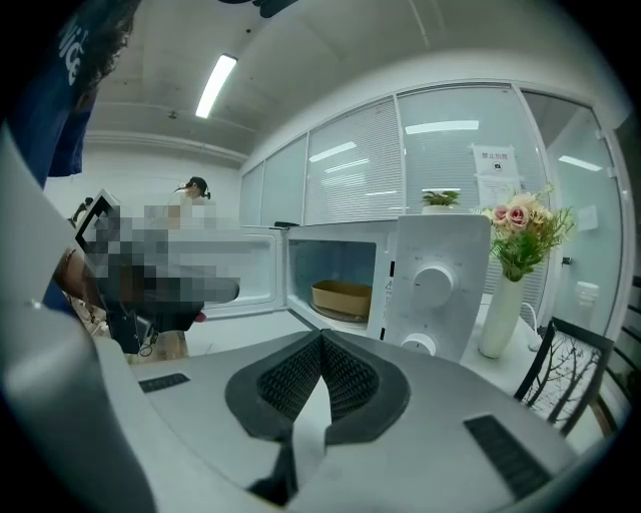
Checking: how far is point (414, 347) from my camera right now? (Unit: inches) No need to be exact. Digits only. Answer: 5
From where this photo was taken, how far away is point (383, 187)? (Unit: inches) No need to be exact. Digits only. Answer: 44
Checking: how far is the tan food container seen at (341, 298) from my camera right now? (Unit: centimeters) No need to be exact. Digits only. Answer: 34
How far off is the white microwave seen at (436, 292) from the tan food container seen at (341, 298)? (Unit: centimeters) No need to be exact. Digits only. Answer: 24
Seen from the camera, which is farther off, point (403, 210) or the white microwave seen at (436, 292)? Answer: point (403, 210)
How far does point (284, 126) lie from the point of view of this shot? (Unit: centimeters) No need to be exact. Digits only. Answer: 192
